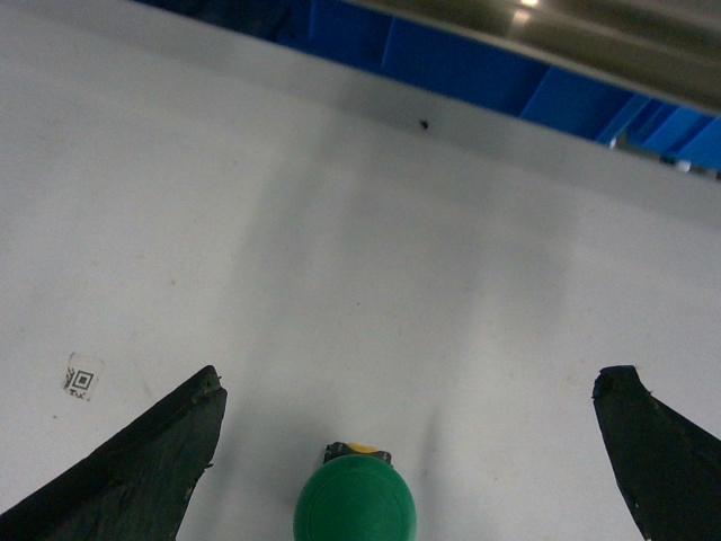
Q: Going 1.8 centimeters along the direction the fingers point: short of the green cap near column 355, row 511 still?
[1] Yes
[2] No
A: [2] No
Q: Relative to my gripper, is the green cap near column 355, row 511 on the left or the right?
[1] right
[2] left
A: [2] left
